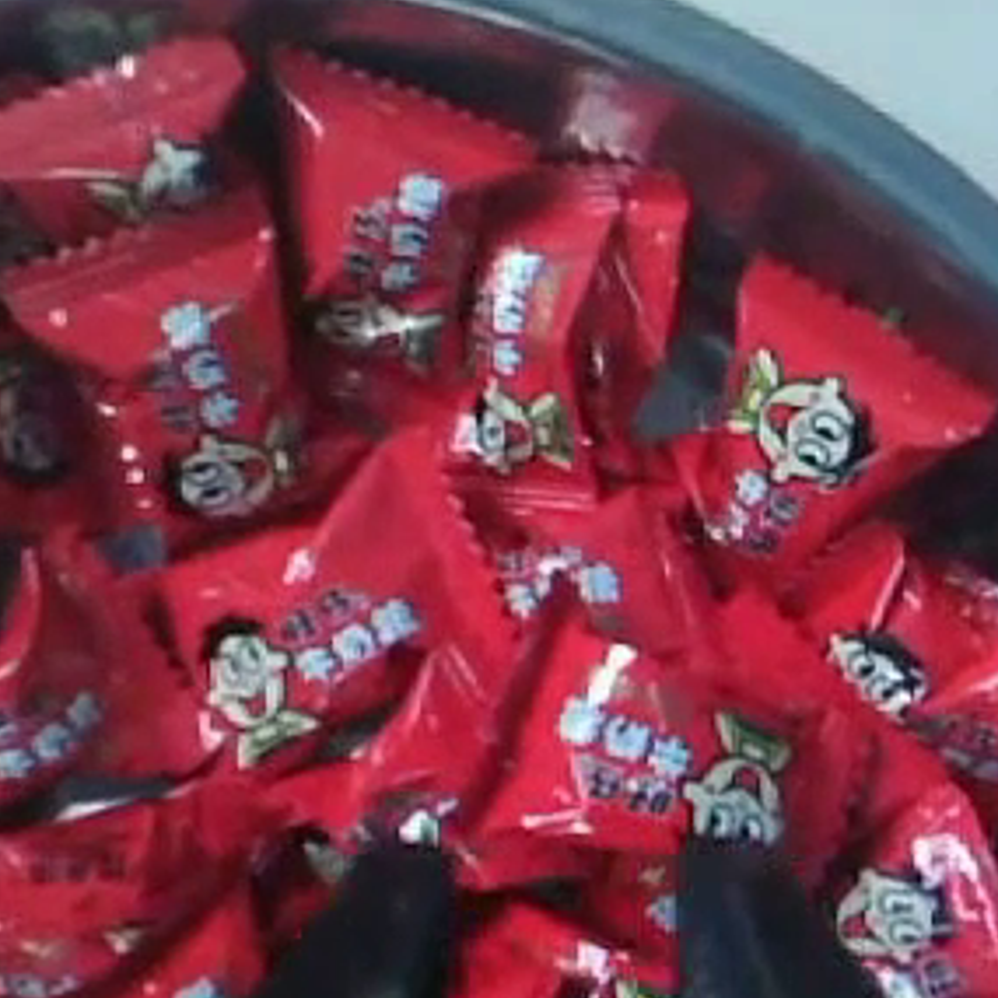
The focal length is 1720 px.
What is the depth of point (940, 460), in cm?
18.5
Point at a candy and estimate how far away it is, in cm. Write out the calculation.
Location: (842, 414)
Endpoints: (747, 561), (882, 320)
Span in the image = sqrt((882 - 747)^2 + (561 - 320)^2) = 276 px
Physical span: about 3.1 cm
Depth = focal length * physical span / span in the image = 1720 * 3.1 / 276 = 19.3 cm
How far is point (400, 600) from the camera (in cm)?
18.8
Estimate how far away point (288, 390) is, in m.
0.191
